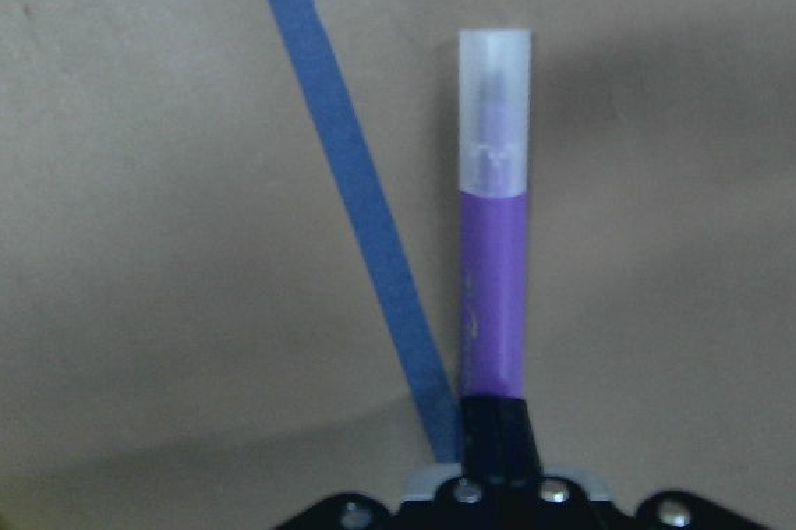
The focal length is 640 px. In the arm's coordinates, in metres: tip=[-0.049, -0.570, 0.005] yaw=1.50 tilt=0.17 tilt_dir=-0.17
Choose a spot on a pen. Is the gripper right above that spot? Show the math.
Pen: pixel (494, 56)
Going straight down, the gripper lands at: (497, 409)
Offset right in the image ≈ -0.002 m
Offset up in the image ≈ 0.090 m
Image right, in the arm's axes = (cos(yaw), sin(yaw)) = (cos(1.50), sin(1.50)) = (0.071, 0.997)
Image up, in the arm's axes = (-sin(yaw), cos(yaw)) = (-0.997, 0.071)
Move = offset right · image right + offset up · image up = -0.002 · (0.071, 0.997) + 0.090 · (-0.997, 0.071) = (-0.090, 0.004) m
New position = tip + move = (-0.049, -0.570) + (-0.090, 0.004) = (-0.139, -0.566) m
Distance to move = √((-0.090)² + 0.004²) = 0.090 m
Lined up (within 0.02 m)? 0.090 ≥ 0.02, so no
